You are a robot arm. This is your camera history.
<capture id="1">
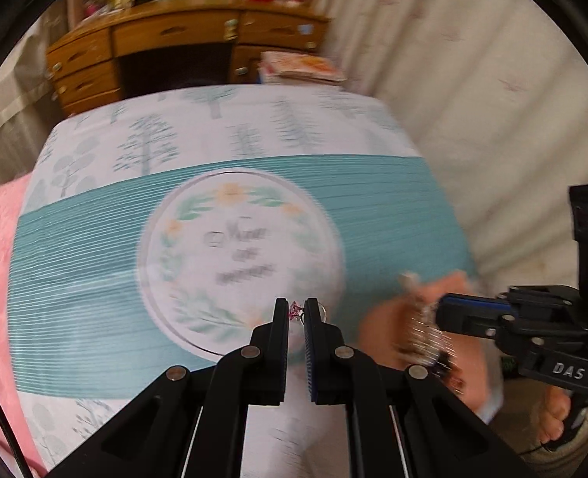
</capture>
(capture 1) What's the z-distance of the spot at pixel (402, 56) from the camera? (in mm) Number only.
433
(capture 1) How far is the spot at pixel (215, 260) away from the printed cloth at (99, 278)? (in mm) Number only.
124
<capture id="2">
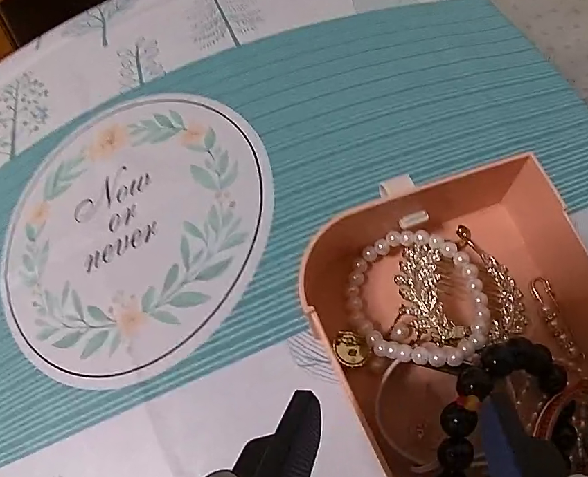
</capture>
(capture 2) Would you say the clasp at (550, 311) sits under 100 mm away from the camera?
no
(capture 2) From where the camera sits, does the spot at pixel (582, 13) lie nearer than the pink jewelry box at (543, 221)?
no
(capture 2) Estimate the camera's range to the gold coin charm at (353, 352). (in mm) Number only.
192
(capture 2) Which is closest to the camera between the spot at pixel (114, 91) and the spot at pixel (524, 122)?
spot at pixel (524, 122)
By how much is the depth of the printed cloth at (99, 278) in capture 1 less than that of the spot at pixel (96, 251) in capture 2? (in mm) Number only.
77
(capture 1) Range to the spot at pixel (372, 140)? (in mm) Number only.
351
